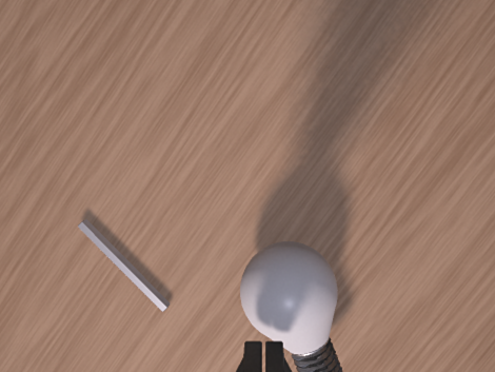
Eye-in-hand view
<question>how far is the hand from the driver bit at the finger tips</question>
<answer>0.072 m</answer>
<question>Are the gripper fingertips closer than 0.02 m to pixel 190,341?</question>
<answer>nope</answer>
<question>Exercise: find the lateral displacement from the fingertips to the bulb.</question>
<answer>right by 0.010 m</answer>
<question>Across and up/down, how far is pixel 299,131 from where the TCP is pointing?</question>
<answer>right by 0.015 m; up by 0.072 m</answer>
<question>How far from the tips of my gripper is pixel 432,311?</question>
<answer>0.083 m</answer>
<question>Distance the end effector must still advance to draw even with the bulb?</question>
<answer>0.005 m</answer>
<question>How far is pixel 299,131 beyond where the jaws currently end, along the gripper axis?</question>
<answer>0.044 m</answer>
